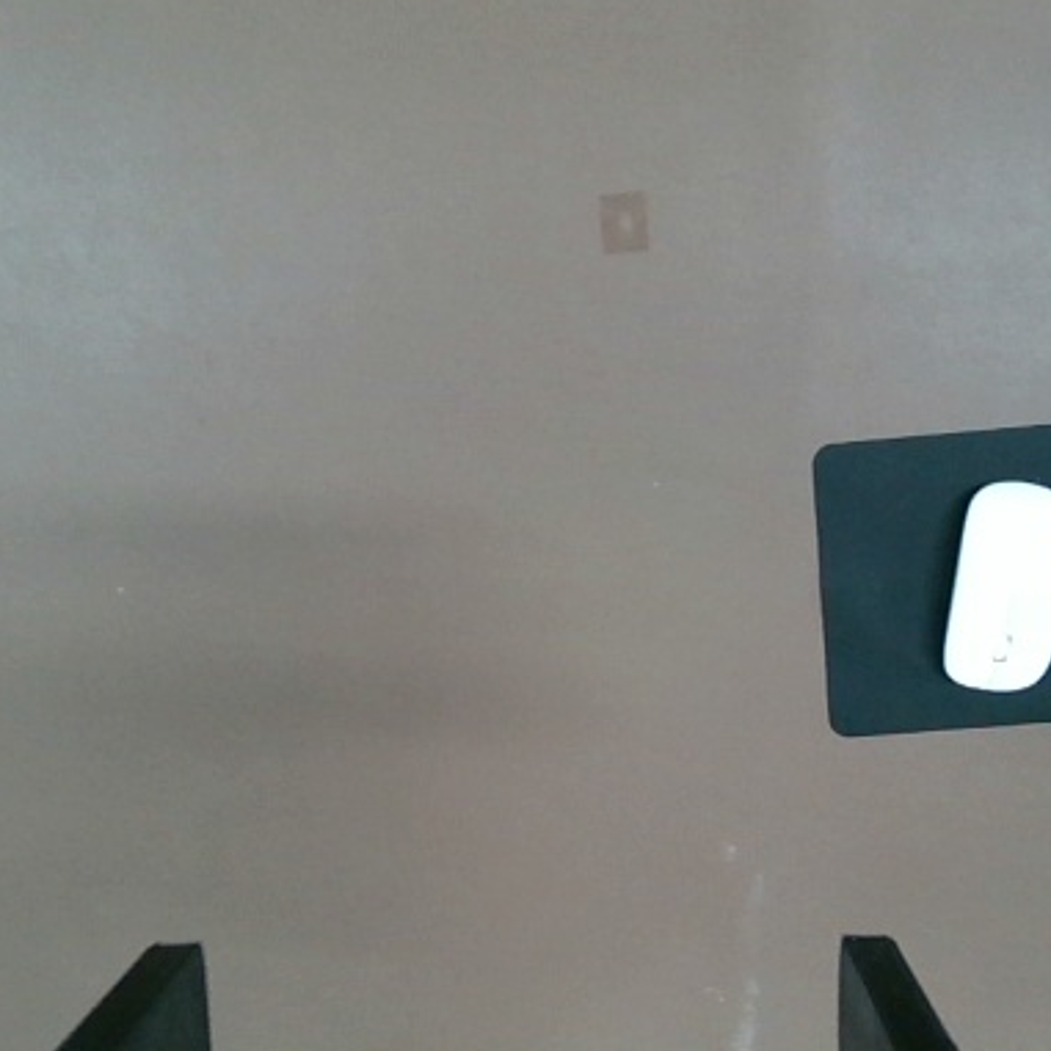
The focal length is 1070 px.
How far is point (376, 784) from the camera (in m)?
0.615
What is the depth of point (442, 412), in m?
0.577
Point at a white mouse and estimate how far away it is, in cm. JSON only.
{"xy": [1019, 531], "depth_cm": 55.3}
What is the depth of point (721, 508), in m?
0.578
